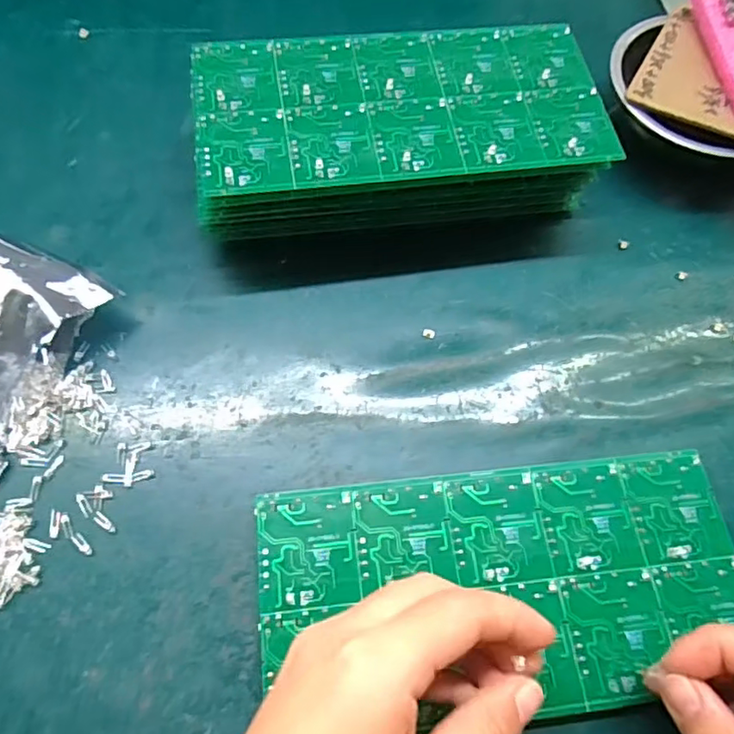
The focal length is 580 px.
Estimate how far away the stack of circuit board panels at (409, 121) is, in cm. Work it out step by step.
Edges: (195, 142), (606, 110)
Real span ≈ 24.7 cm
Apparent span = √((606 − 195)² + (142 − 110)²) = 412 px
Depth = focal length × real span ÷ apparent span = 580 × 24.7 ÷ 412 = 34.8 cm
